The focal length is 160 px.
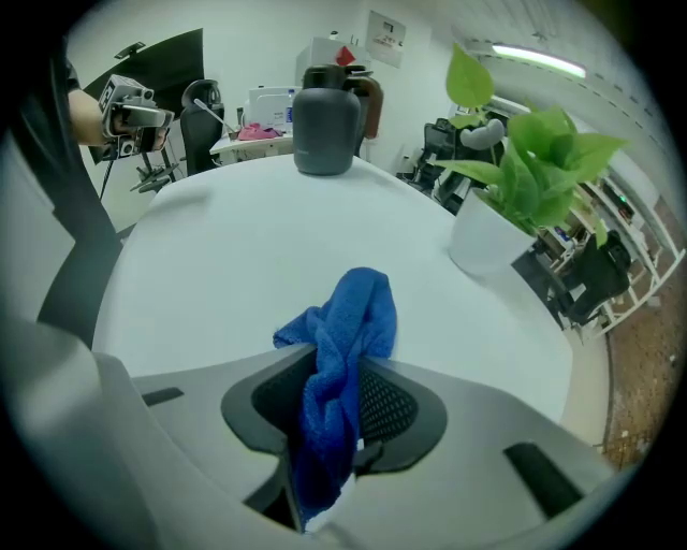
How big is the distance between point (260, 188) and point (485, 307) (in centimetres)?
39.1

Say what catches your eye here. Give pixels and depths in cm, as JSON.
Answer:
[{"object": "blue cloth", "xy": [350, 321], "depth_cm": 10.9}]

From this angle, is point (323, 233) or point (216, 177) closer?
point (323, 233)

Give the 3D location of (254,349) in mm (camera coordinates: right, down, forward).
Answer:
(-65, 60, 106)

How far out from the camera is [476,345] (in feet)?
0.393

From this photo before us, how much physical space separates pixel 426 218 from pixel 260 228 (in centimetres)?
25.7

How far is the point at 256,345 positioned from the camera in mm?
108

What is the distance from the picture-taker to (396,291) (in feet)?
0.499

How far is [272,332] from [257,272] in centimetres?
6.5

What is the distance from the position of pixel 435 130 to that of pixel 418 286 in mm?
2625

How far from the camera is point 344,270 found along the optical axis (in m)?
0.162

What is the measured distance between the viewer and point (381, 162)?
220.1 centimetres

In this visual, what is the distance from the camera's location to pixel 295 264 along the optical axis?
161 mm

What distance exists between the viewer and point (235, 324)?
0.379 feet

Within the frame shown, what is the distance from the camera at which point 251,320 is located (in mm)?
120

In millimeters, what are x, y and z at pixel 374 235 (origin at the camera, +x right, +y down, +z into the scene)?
(42, -45, 203)

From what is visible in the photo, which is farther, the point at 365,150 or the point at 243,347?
the point at 365,150

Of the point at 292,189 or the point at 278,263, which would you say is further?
the point at 292,189
